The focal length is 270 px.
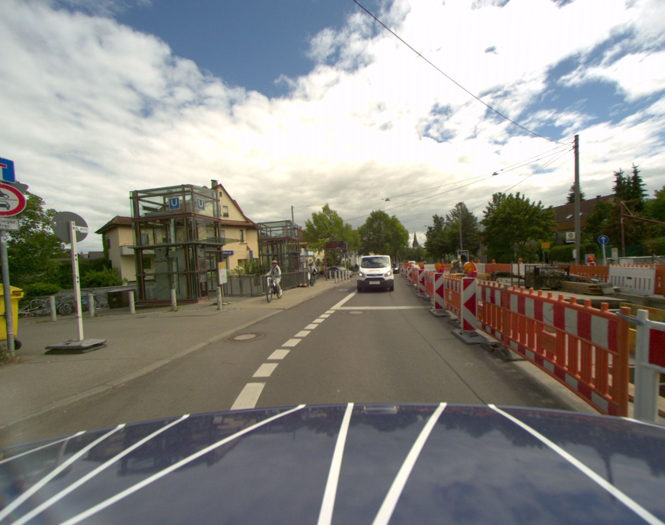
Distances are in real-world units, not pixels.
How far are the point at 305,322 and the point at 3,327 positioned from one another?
20.3 feet

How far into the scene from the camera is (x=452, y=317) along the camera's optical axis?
6.89 metres

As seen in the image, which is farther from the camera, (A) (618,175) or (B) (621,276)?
(A) (618,175)

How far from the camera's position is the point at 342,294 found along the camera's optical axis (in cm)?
1452

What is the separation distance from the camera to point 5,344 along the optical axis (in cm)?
612

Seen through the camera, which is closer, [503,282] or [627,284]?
[627,284]

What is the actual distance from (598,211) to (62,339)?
184 feet

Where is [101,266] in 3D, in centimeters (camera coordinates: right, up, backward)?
(-2522, -45, -3206)

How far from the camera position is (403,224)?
49553 mm

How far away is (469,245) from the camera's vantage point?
64194mm

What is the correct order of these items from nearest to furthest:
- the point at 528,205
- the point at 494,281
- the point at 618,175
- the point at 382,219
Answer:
the point at 494,281 < the point at 618,175 < the point at 528,205 < the point at 382,219

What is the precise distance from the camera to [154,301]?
1424cm

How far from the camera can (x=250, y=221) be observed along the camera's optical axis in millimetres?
35493

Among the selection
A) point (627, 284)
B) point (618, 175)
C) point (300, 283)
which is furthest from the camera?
point (618, 175)

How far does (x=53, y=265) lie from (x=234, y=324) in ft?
56.2

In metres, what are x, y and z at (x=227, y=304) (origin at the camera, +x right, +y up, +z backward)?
(-4.09, -1.67, -11.05)

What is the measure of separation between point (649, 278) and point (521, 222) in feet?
99.7

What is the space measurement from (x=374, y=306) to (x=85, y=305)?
44.4ft

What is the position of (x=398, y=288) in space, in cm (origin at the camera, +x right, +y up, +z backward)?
(416, -162, -1675)

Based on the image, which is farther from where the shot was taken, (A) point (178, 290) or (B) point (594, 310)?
(A) point (178, 290)

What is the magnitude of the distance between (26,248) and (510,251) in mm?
48496

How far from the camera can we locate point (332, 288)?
1726 centimetres

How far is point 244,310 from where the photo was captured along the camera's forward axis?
10332 mm
